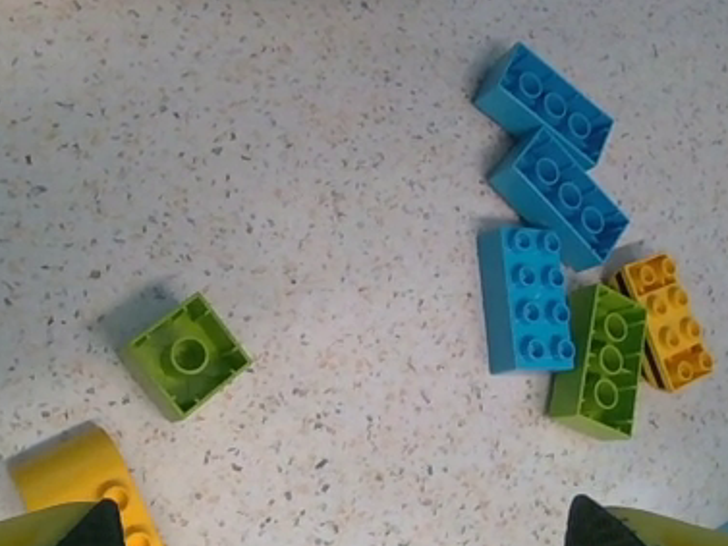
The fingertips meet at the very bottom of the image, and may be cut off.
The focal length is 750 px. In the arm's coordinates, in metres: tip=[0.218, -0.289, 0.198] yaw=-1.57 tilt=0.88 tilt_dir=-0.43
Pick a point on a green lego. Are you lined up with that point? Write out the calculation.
Green lego: pixel (186, 354)
Spot straight below the gripper: (99, 517)
Error right in the image ≈ 0.021 m
Error up in the image ≈ 0.054 m
Image right, in the arm's axes = (cos(yaw), sin(yaw)) = (cos(-1.57), sin(-1.57)) = (0.001, -1.000)
Image up, in the arm's axes = (-sin(yaw), cos(yaw)) = (1.000, 0.001)
Move = error right × image right + error up × image up = 0.021 × (0.001, -1.000) + 0.054 × (1.000, 0.001) = (0.054, -0.021) m
New position = tip + move = (0.218, -0.289) + (0.054, -0.021) = (0.272, -0.310) m
Length of the move = √(0.054² + (-0.021)²) = 0.058 m
Lined up (within 0.02 m)? 0.058 ≥ 0.02, so no
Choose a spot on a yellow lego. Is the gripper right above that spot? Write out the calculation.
Yellow lego: pixel (107, 519)
Spot straight below the gripper: (99, 517)
Error right in the image ≈ -0.029 m
Error up in the image ≈ 0.002 m
Image right, in the arm's axes = (cos(yaw), sin(yaw)) = (cos(-1.57), sin(-1.57)) = (0.001, -1.000)
Image up, in the arm's axes = (-sin(yaw), cos(yaw)) = (1.000, 0.001)
Move = error right × image right + error up × image up = -0.029 × (0.001, -1.000) + 0.002 × (1.000, 0.001) = (0.002, 0.029) m
New position = tip + move = (0.218, -0.289) + (0.002, 0.029) = (0.220, -0.260) m
Length of the move = √(0.002² + 0.029²) = 0.029 m
Lined up (within 0.02 m)? 0.029 ≥ 0.02, so no
